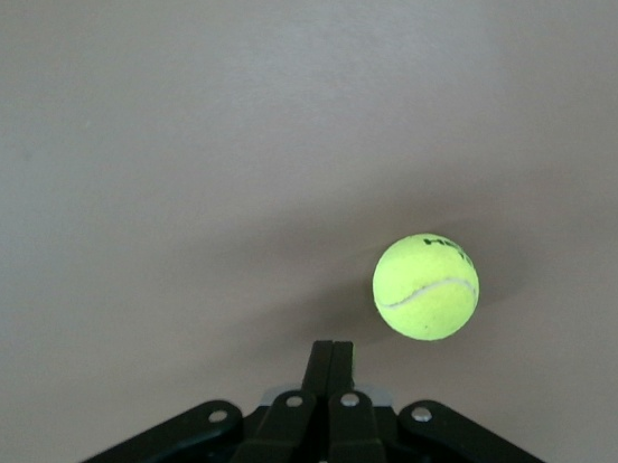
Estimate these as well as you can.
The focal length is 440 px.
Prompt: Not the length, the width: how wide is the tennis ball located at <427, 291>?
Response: 0.063m

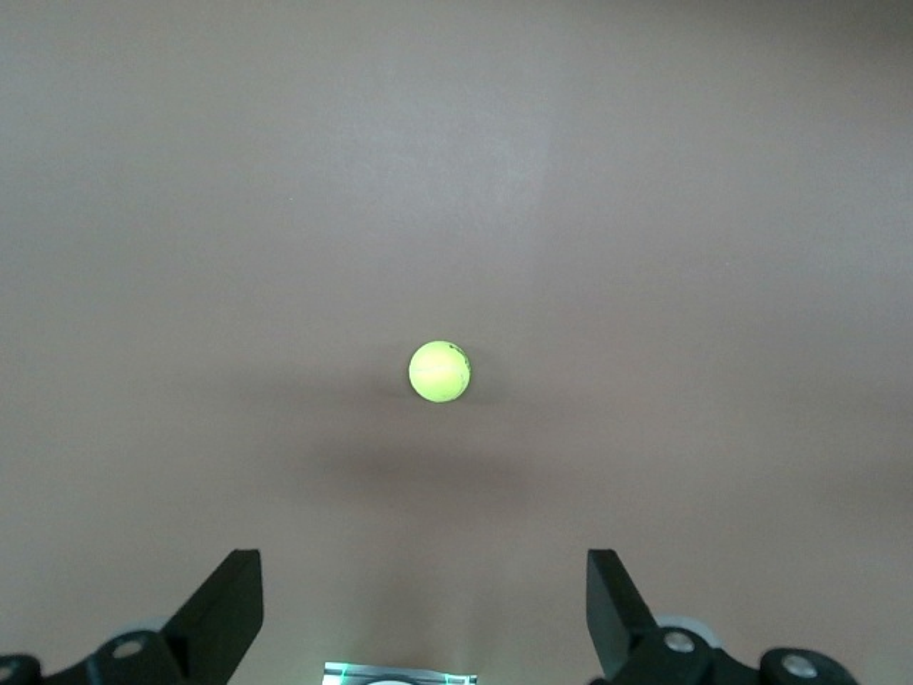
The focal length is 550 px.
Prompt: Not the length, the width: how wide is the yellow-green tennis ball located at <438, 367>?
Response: 0.064m

